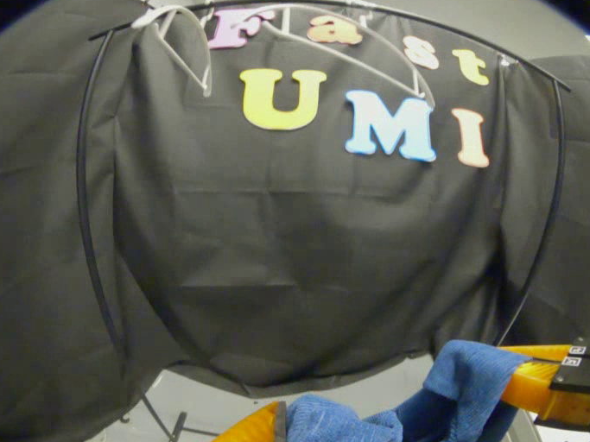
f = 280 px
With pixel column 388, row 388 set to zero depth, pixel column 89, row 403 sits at -309 millimetres.
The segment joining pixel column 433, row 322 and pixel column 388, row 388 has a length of 372 millimetres.
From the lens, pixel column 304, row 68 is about 906 millimetres away.
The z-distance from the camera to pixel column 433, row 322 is 963 millimetres.
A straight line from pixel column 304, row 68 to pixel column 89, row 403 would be 1673 millimetres long.
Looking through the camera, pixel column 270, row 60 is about 916 millimetres away.
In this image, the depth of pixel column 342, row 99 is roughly 897 millimetres.
